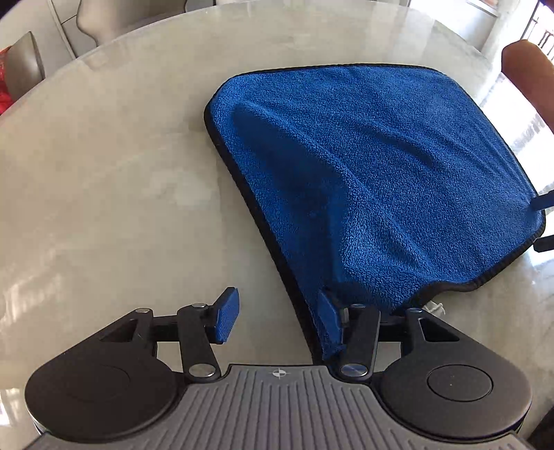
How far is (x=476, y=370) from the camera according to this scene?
0.049m

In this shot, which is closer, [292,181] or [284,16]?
[292,181]

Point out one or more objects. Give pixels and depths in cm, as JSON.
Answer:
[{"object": "pale table", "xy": [114, 180], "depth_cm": 20.1}, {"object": "blue towel", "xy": [364, 165], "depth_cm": 20.2}]

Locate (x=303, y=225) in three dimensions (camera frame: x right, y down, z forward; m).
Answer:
(0.016, -0.006, 0.178)

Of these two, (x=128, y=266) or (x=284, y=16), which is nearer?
(x=128, y=266)

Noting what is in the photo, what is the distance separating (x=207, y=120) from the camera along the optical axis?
0.727 feet

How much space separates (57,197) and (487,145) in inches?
19.32

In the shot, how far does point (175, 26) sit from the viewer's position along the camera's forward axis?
1.098ft

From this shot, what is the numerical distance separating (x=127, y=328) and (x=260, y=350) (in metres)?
0.096

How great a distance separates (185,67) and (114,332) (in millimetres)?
324

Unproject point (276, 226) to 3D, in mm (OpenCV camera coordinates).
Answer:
(-2, -5, 180)

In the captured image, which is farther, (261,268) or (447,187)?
(447,187)

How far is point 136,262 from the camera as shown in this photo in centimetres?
17.4

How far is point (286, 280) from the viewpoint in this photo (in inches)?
6.62

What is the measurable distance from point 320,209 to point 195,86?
0.208 metres

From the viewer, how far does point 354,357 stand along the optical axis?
0.066 metres

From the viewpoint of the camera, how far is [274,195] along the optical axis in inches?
7.45

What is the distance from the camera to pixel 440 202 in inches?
7.58
